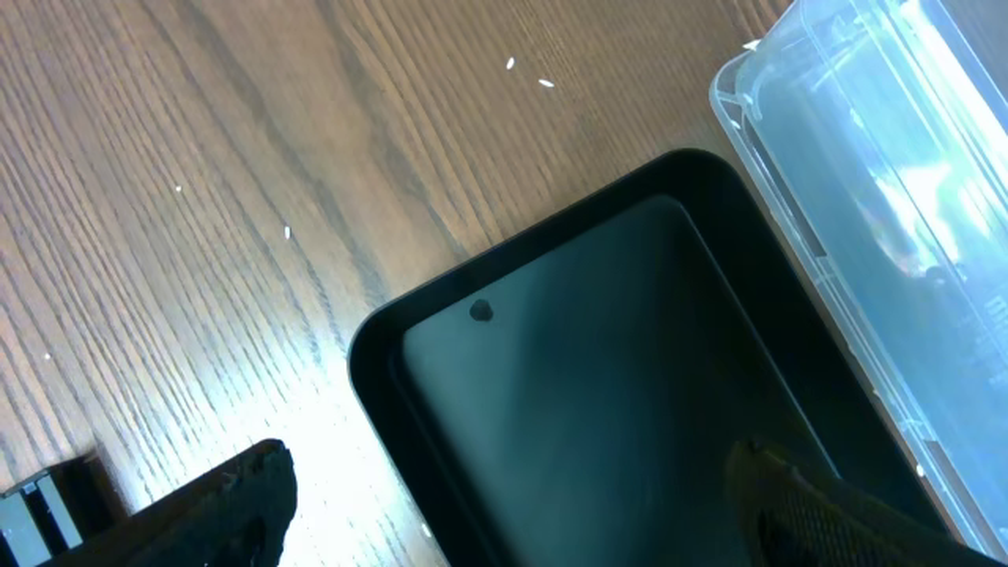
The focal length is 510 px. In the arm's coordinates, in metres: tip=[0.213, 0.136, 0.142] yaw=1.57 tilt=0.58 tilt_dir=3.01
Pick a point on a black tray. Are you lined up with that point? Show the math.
Black tray: at (569, 375)
Going straight down, the gripper lands at: (478, 391)
Error right in the image ≈ 0.045 m
Error up in the image ≈ 0.008 m
Image right, in the arm's axes = (cos(yaw), sin(yaw)) = (cos(1.57), sin(1.57)) = (0.001, 1.000)
Image up, in the arm's axes = (-sin(yaw), cos(yaw)) = (-1.000, 0.001)
Move = error right · image right + error up · image up = 0.045 · (0.001, 1.000) + 0.008 · (-1.000, 0.001) = (-0.008, 0.045) m
Target = tip + move = (0.213, 0.136) + (-0.008, 0.045) = (0.205, 0.181) m
Length of the move = √((-0.008)² + 0.045²) = 0.046 m
Lined up (within 0.02 m)? 0.046 ≥ 0.02, so no
